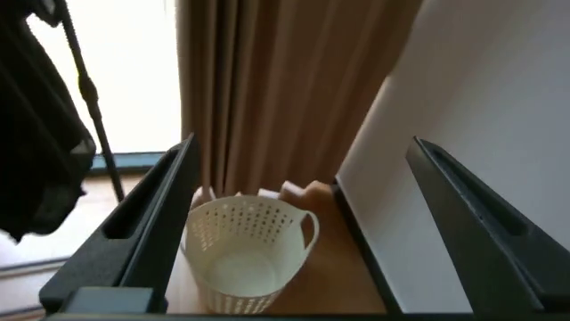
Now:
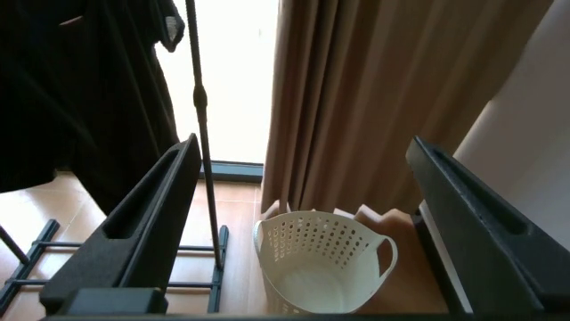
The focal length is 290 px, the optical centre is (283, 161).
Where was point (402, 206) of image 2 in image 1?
[322, 177]
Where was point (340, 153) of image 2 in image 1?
[258, 135]
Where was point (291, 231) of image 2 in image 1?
[217, 218]
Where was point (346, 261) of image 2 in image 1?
[274, 238]
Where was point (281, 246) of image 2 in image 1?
[208, 235]
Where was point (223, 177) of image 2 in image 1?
[137, 170]
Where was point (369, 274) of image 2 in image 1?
[295, 247]
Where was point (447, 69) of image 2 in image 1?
[350, 49]
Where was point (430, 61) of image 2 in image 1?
[335, 40]
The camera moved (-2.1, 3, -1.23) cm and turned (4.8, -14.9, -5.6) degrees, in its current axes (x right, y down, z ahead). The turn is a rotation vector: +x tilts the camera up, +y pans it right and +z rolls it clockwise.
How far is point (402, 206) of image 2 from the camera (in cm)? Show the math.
Same point in image 1: (322, 177)
Lens distortion: small
Without the rotation = (322, 177) rotated by (-4.8, 14.9, 5.6) degrees = (401, 212)
Shift in y = 212 - 206 = 6 px, too small to triangulate
Depth ≈ 142.7 cm
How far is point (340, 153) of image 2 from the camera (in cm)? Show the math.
Same point in image 1: (258, 135)
Lens distortion: small
Without the rotation = (258, 135) rotated by (-4.8, 14.9, 5.6) degrees = (335, 161)
Shift in y = 161 - 153 = 8 px, too small to triangulate
Depth ≈ 119.7 cm
